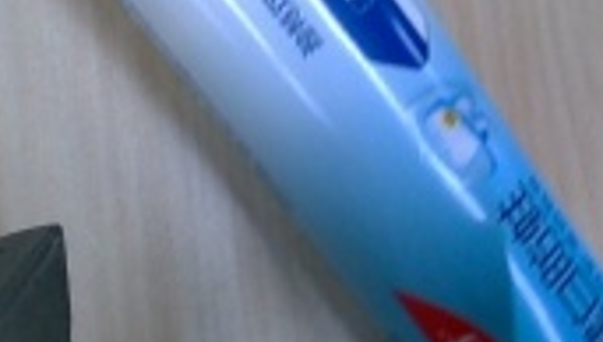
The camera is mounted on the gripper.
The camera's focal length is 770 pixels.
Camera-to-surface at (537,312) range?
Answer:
0.120 meters
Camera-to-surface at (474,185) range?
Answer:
0.119 meters
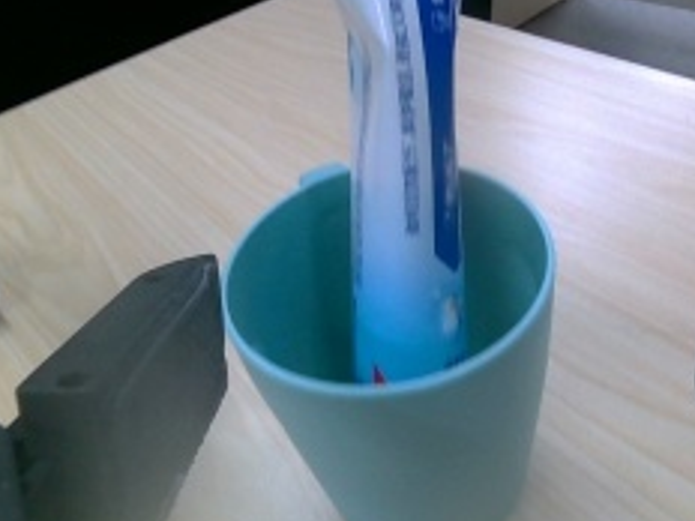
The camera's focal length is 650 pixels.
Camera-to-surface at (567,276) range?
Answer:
0.287 meters
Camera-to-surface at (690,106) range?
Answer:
0.368 meters
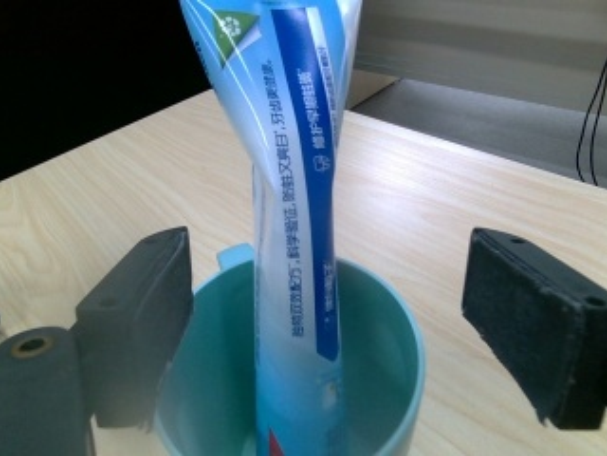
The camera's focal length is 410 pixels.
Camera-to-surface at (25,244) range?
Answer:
0.359 meters
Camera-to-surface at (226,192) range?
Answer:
0.382 meters
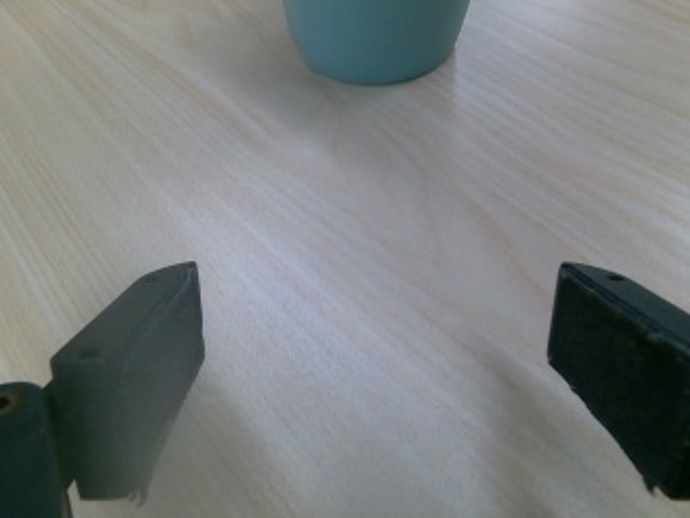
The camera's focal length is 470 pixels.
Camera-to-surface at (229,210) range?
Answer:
0.148 meters
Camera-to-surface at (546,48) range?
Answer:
0.193 meters
